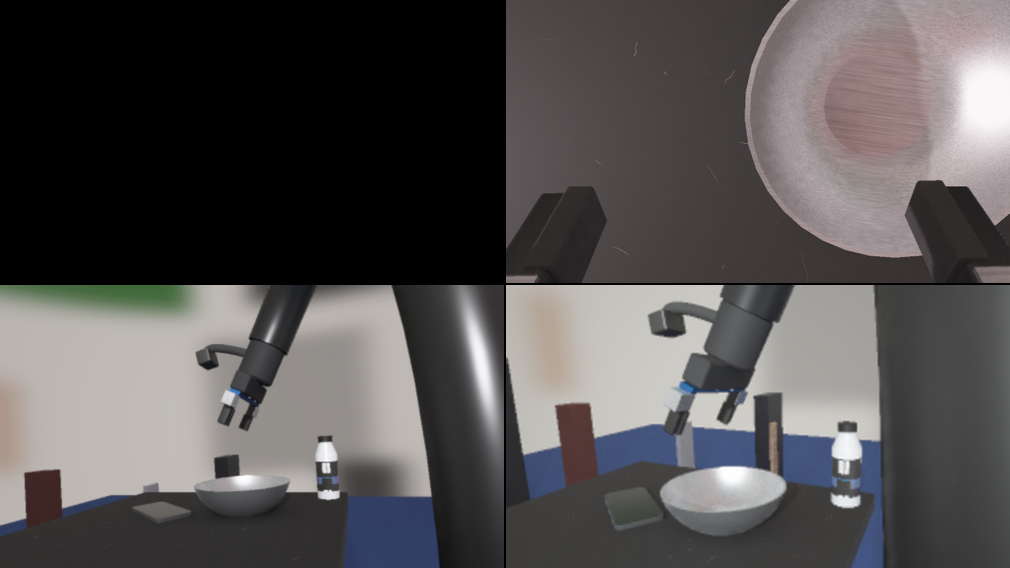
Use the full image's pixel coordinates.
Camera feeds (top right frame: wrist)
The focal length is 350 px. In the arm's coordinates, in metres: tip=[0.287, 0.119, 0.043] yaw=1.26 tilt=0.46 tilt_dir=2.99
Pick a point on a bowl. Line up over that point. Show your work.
Bowl: at (880, 113)
Spot straight below the gripper: (769, 132)
Error right in the picture: about 0.077 m
Error up in the picture: about 0.009 m
Picture right, in the arm's axes = (cos(yaw), sin(yaw)) = (cos(1.26), sin(1.26)) = (0.306, 0.952)
Picture up, in the arm's axes = (-sin(yaw), cos(yaw)) = (-0.952, 0.306)
Move = error right * picture right + error up * picture up = 0.077 * (0.306, 0.952) + 0.009 * (-0.952, 0.306) = (0.015, 0.076) m
Target = tip + move = (0.287, 0.119) + (0.015, 0.076) = (0.302, 0.195) m
Length of the move = sqrt(0.015^2 + 0.076^2) = 0.077 m
Already lined up (within 0.02 m)? 0.077 >= 0.02, so no
